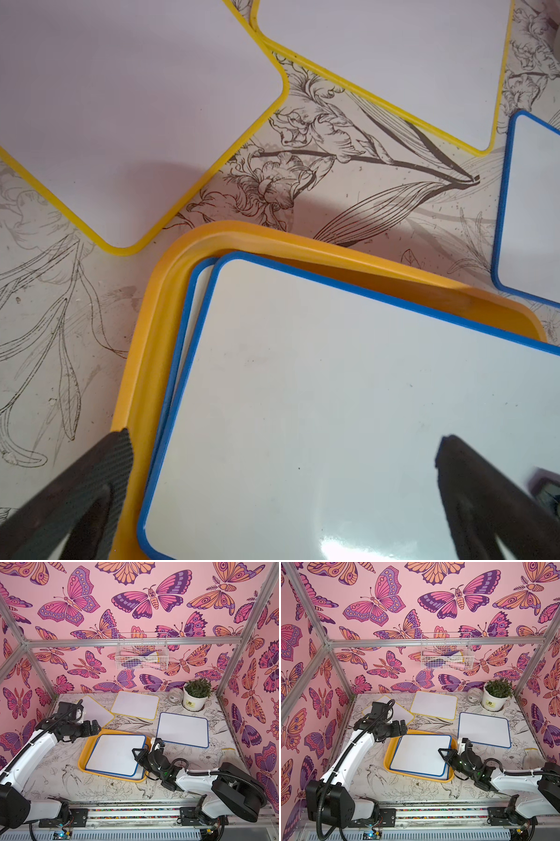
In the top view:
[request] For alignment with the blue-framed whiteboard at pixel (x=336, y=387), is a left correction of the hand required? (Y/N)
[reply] N
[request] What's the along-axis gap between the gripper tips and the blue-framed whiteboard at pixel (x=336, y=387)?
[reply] 4 in
